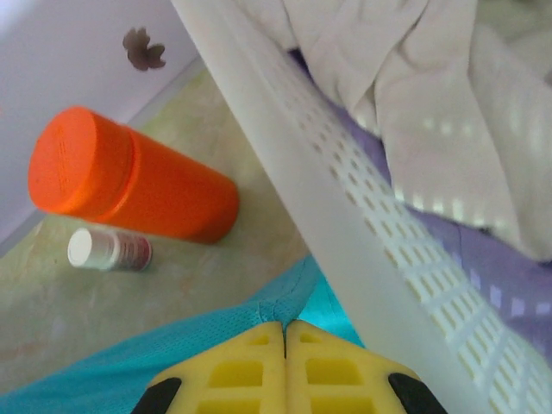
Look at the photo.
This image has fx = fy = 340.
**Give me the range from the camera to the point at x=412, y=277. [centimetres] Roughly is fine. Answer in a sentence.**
The depth of the point at x=412, y=277 is 8 cm.

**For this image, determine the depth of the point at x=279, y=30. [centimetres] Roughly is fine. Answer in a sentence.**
The camera is separated from the point at x=279, y=30 by 17 cm.

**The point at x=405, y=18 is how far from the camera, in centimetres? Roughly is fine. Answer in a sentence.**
Along the camera's viewing axis, the point at x=405, y=18 is 16 cm out.

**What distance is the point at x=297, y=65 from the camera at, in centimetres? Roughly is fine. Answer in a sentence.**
Seen from the camera, the point at x=297, y=65 lies at a depth of 17 cm.

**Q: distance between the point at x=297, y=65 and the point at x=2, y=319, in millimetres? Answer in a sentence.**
Going straight from the point at x=297, y=65 to the point at x=2, y=319 covers 382 mm.

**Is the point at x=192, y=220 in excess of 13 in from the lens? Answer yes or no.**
no

